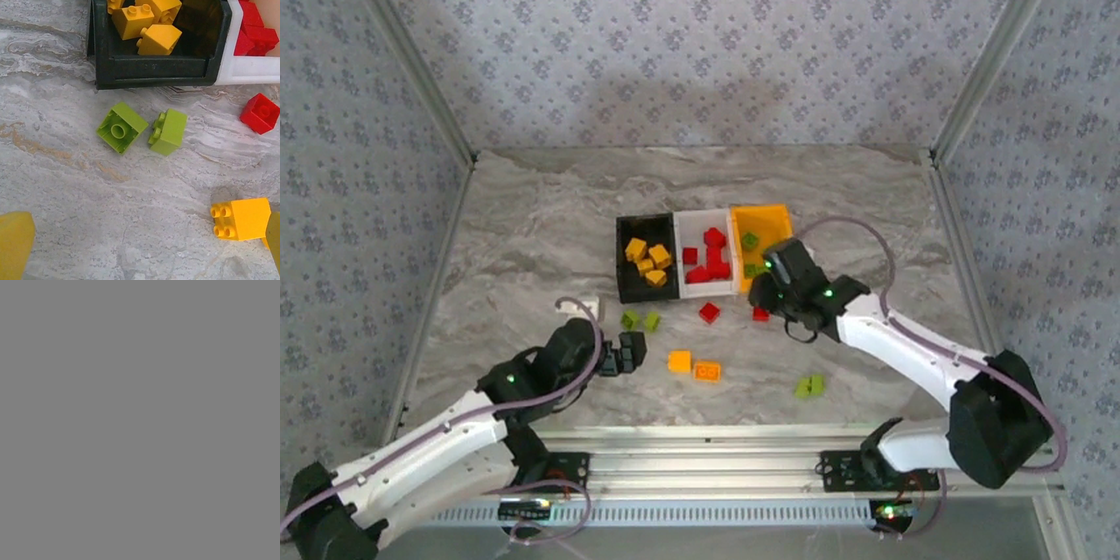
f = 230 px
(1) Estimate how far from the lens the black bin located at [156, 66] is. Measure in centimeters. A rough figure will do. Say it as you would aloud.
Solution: Twenty-one centimetres.
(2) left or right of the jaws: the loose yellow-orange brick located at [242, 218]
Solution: Right.
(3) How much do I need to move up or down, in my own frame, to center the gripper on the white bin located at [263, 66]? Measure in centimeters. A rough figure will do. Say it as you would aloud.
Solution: Three centimetres up.
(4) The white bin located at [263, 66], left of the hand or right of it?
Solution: Right.
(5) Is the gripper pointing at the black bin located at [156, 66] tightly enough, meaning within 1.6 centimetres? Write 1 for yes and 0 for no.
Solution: 0
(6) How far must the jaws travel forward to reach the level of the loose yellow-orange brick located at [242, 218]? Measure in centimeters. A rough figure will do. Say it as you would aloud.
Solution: Eight centimetres.
